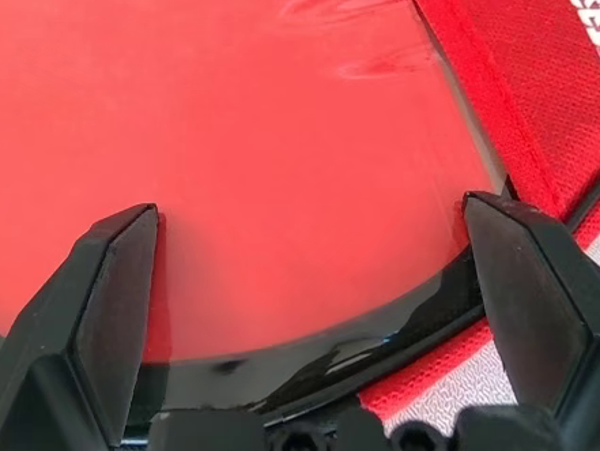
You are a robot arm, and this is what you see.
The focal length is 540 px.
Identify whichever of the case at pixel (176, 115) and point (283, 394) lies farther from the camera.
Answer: The case at pixel (176, 115) is more distant.
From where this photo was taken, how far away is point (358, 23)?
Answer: I'd say 158 millimetres.
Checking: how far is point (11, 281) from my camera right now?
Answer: 129 millimetres.
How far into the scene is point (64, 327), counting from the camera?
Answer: I'd say 79 millimetres.
